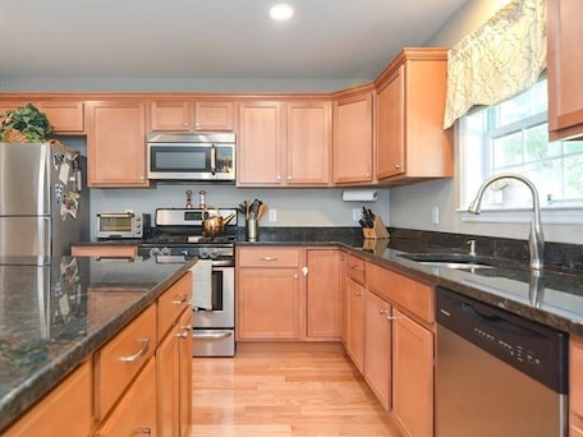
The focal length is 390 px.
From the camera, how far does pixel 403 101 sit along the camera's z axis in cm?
260

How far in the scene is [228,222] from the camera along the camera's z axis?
357 cm

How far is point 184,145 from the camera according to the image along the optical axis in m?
3.33

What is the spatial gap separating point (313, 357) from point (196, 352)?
37.2 inches

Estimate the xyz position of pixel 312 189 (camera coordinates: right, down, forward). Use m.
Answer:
(0.19, -0.28, 3.83)

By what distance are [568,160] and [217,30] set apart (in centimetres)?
222

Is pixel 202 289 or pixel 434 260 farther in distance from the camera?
pixel 202 289

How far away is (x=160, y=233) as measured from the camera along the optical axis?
11.8ft

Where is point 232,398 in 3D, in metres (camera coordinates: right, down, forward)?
(-0.38, 1.11, 2.38)

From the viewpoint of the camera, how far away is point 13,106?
3.20 m

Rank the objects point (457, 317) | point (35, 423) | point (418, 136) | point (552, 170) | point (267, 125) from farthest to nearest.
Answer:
point (267, 125), point (418, 136), point (552, 170), point (457, 317), point (35, 423)

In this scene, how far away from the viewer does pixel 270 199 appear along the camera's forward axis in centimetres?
379

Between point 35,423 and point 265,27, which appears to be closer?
point 35,423

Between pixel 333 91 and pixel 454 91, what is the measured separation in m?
1.53

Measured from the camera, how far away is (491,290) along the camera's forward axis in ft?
3.85

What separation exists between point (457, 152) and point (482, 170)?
201mm

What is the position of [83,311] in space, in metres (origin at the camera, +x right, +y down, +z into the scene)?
(-0.43, 0.19, 0.76)

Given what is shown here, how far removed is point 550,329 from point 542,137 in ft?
4.45

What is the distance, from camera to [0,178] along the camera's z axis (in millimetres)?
2732

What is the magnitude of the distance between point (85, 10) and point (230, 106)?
134 centimetres

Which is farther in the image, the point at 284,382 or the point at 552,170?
the point at 284,382

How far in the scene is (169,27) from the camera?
8.70 feet

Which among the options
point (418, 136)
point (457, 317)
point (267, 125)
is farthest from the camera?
point (267, 125)
